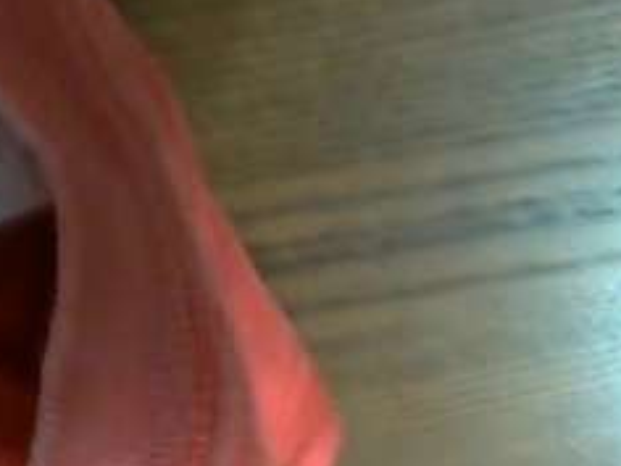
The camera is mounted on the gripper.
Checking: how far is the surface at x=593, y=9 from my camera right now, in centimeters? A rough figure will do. 14 centimeters
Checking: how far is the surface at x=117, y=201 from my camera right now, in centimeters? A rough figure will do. 14 centimeters
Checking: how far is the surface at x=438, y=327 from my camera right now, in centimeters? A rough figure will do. 16 centimeters
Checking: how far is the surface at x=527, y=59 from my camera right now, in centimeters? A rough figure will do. 14 centimeters
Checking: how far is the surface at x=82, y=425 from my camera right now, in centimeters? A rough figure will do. 16 centimeters
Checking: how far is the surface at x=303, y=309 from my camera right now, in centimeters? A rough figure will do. 16 centimeters
